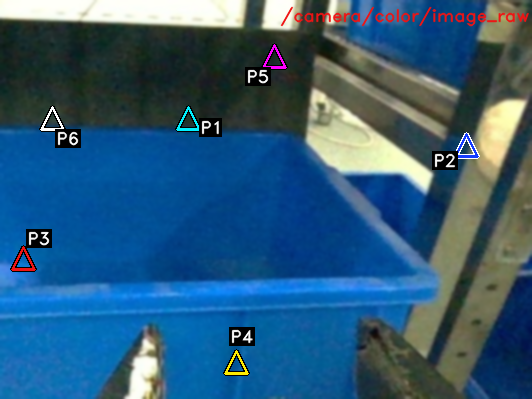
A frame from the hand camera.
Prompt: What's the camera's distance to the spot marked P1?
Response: 728 mm

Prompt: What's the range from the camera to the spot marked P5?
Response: 732 mm

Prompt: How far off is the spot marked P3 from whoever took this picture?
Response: 715 mm

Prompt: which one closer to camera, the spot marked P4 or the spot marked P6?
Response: The spot marked P4

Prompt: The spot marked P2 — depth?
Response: 546 mm

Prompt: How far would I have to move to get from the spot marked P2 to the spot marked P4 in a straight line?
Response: 263 mm

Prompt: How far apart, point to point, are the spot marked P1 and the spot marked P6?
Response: 152 mm

